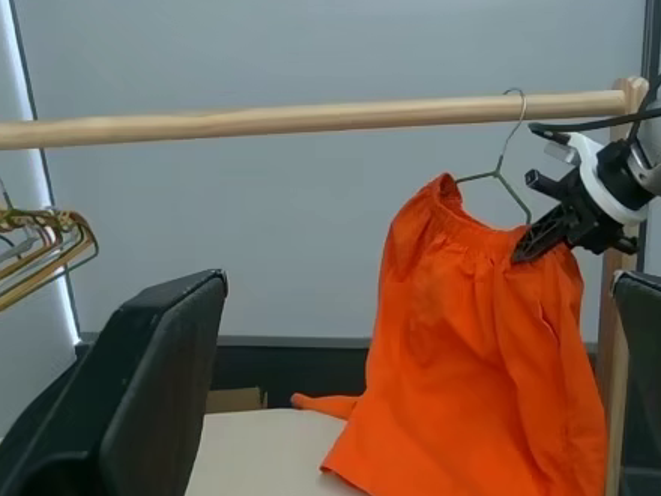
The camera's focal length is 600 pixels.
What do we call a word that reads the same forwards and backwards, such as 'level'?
It is called a palindrome.

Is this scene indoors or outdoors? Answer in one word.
Indoors

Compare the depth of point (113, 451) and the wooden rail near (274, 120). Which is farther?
the wooden rail near (274, 120)

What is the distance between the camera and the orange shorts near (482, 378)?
57.3 centimetres

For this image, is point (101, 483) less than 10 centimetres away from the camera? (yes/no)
yes

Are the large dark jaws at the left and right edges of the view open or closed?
Open, spread apart

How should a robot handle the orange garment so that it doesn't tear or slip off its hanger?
Grip the waistband gently

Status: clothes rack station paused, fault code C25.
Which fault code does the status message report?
Fault code C25

